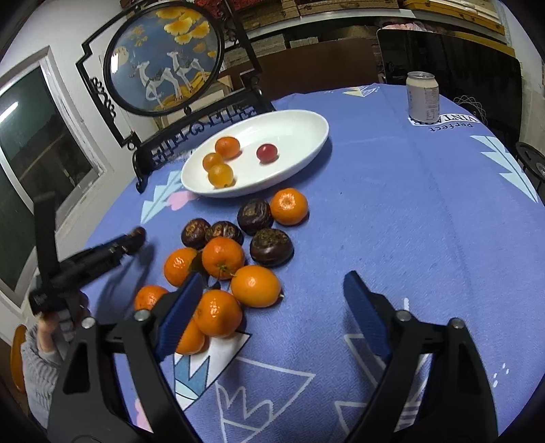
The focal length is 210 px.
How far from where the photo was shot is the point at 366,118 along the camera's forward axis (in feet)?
1.111

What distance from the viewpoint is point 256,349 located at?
0.142 meters

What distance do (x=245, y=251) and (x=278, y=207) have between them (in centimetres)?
5.8

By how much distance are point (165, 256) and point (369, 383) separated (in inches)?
10.53

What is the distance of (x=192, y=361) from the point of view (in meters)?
0.144

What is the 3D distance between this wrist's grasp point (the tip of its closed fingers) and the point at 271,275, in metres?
0.032

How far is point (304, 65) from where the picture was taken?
2.913ft

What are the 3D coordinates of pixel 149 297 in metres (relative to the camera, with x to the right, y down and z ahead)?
(-0.105, 0.069, 0.146)

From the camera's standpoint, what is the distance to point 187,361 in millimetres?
145

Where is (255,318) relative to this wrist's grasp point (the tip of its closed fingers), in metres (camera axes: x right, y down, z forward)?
(-0.016, 0.050, 0.033)

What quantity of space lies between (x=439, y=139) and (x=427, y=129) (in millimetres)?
39

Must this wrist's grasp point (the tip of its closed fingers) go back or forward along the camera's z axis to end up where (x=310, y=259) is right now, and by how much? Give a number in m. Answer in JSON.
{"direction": "forward", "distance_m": 0.056}

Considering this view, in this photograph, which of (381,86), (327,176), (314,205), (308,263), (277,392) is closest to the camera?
(277,392)

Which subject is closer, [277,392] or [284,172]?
[277,392]

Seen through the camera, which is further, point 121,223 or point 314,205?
point 121,223

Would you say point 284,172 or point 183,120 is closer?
point 284,172

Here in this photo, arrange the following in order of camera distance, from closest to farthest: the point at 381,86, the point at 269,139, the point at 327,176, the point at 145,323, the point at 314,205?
the point at 145,323 → the point at 314,205 → the point at 327,176 → the point at 269,139 → the point at 381,86

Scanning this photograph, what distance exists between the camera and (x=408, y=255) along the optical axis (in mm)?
151

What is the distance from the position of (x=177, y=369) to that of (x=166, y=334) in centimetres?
12.8

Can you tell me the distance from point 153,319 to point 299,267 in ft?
0.448

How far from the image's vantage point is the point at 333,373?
0.111 metres

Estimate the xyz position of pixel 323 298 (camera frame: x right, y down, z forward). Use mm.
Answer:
(41, 67, 156)

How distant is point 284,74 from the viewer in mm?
953

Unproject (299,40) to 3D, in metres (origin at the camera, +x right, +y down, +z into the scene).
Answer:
(0.148, -0.954, 0.829)

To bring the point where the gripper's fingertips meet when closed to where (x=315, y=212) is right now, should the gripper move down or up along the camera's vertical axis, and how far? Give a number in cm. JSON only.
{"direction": "up", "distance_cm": 4.0}

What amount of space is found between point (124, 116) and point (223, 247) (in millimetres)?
1503

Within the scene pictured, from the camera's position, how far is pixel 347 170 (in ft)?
0.835
